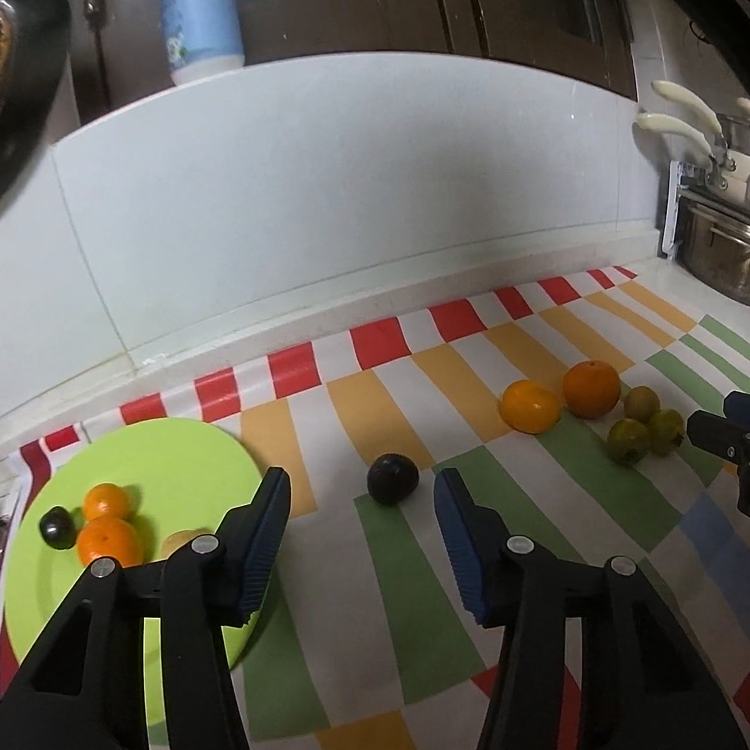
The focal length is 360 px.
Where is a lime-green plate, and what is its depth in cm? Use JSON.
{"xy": [183, 474], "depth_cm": 21.0}
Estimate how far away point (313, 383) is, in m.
0.281
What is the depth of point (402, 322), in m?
0.308
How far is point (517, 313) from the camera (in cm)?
31.7
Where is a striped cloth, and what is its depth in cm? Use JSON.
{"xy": [367, 652], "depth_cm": 12.6}
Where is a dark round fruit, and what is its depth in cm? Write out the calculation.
Position in the image: (393, 474)
Edge pixels: (373, 497), (410, 459)
Size in the image = √((410 − 373)² + (497 − 459)²) = 53 px
Real size ≈ 2.8 cm
Distance from the camera = focal length × real size / size in the image = 360 × 2.8 / 53 = 19.0 cm
